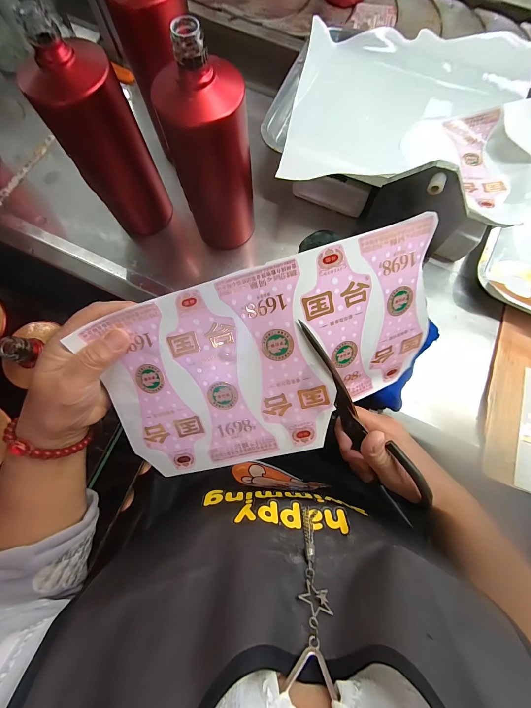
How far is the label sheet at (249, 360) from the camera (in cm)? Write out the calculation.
Opposite edges: (60, 341), (436, 223)
True size ≈ 35.3 cm
Size in pixels = sqrt((436 - 60)^2 + (341 - 223)^2) = 394 px
Focal length ≈ 280 px
Depth = focal length * true size / size in pixels = 280 * 35.3 / 394 = 25.1 cm
